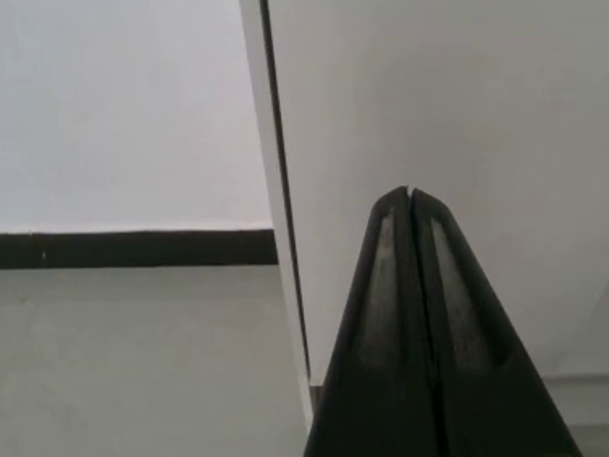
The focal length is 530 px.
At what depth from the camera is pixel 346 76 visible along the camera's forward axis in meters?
0.24

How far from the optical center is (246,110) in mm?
567

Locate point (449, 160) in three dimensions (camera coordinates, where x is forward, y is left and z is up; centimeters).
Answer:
(27.6, -7.7, 3.6)

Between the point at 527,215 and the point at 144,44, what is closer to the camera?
the point at 527,215

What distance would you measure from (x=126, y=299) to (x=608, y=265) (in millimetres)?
576

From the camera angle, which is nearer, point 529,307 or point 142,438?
point 529,307

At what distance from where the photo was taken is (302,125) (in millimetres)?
260

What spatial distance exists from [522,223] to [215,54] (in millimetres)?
346

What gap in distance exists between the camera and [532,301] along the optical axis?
36.9cm

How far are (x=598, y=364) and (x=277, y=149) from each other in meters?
0.39

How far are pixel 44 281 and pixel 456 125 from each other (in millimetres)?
654

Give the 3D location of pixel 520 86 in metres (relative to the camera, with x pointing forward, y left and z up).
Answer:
(0.243, -0.103, 0.068)

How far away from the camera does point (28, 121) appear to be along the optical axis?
602 mm

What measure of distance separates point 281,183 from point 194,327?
0.44 metres

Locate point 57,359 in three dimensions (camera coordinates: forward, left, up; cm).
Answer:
(67.0, 29.0, -15.5)

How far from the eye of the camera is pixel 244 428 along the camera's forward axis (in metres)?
0.59

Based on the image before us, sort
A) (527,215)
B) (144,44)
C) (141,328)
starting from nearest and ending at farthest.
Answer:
(527,215), (144,44), (141,328)

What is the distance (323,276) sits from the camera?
0.35 m

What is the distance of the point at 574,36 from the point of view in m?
0.22

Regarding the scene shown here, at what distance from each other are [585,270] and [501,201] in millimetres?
101

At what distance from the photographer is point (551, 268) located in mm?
343

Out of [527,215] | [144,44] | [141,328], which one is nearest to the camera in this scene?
[527,215]
